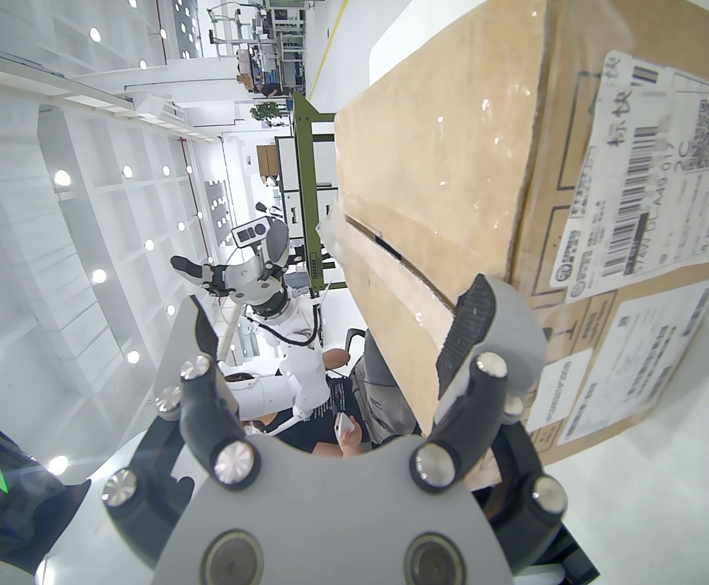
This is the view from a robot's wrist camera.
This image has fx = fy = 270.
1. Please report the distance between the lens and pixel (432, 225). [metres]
~0.13 metres
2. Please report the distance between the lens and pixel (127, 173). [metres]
~4.77 metres
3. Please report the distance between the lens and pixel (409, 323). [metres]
~0.18 metres
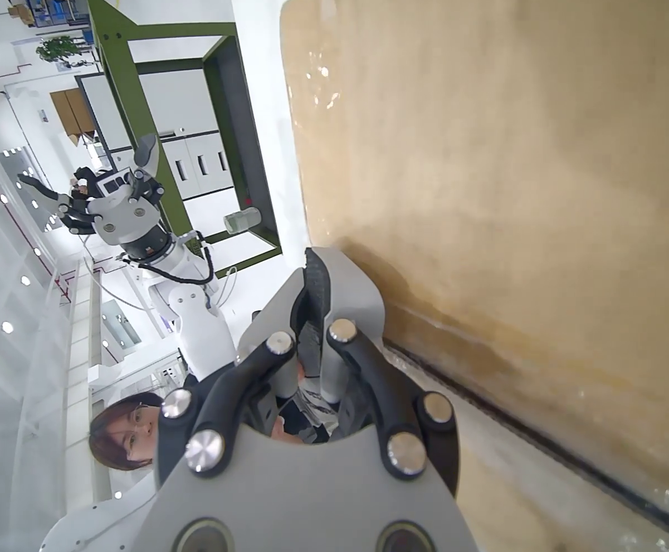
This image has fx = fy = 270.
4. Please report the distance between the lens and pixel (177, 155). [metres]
~1.47 metres
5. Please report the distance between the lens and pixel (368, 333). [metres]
~0.10 metres
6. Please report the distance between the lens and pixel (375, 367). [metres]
~0.08 metres
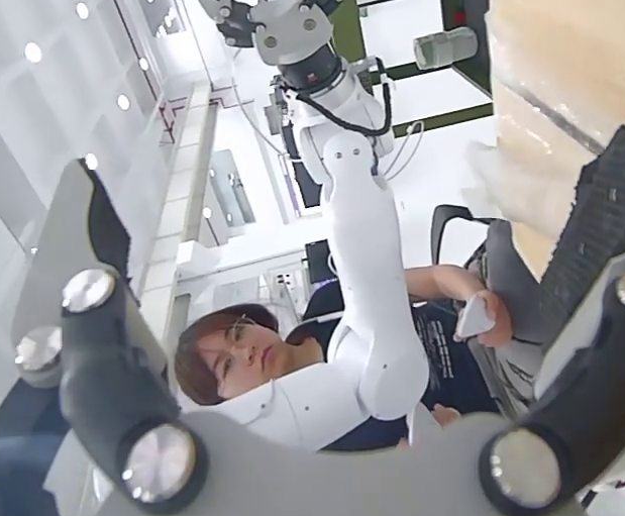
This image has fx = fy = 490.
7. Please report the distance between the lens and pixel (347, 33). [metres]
~0.77 metres
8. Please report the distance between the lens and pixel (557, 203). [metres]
~0.17 metres
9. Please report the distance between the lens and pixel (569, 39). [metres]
~0.13 metres
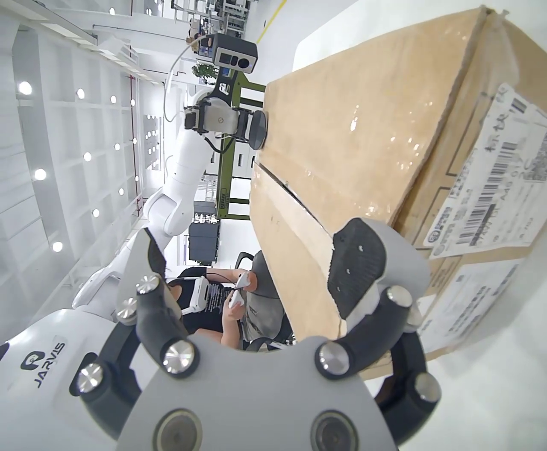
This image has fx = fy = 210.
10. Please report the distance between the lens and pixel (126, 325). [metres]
~0.07 metres
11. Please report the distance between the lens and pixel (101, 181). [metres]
~5.16 metres
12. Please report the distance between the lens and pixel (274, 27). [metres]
~2.79 metres
